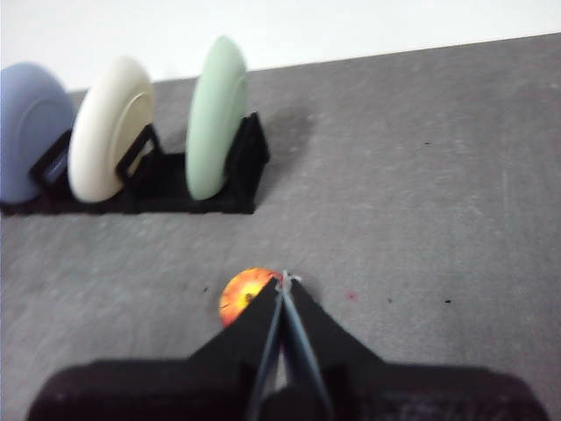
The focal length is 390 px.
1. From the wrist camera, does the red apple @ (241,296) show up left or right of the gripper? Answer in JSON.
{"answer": "left"}
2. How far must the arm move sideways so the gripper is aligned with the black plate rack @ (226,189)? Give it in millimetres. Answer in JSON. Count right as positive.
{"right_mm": -77}
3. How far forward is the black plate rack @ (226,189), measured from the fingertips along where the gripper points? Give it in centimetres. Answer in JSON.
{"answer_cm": 36.1}
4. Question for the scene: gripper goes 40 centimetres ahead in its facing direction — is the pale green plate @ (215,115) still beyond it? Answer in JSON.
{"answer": false}
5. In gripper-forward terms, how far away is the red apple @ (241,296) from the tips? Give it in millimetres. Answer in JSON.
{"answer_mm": 181}
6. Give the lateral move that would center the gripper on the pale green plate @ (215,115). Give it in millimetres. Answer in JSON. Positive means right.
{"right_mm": -72}
